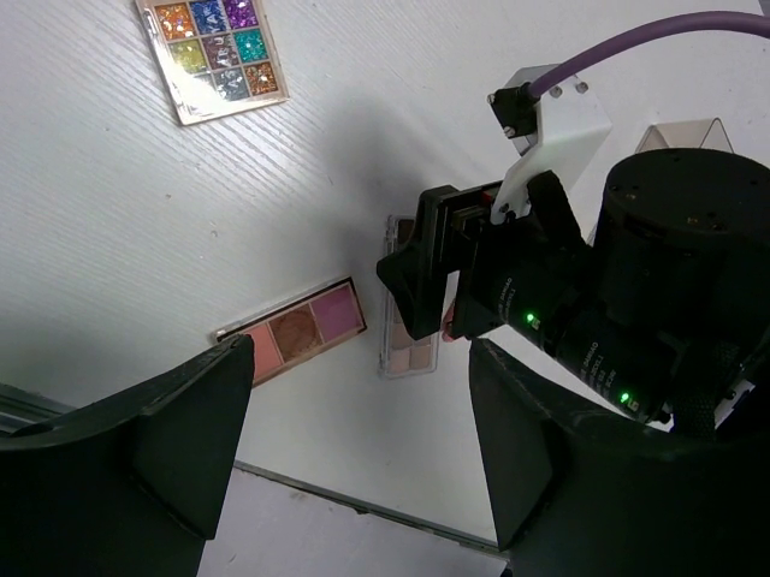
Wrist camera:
<question>Relative to the glitter palette seen at (212, 45), is the camera's pointing error a leftward one?</question>
<answer>no</answer>
<question>Which direction in the camera image, right or left, would you advise sending the gripper so it ends up nearer the glitter palette seen at (212, 45)?</question>
<answer>left</answer>
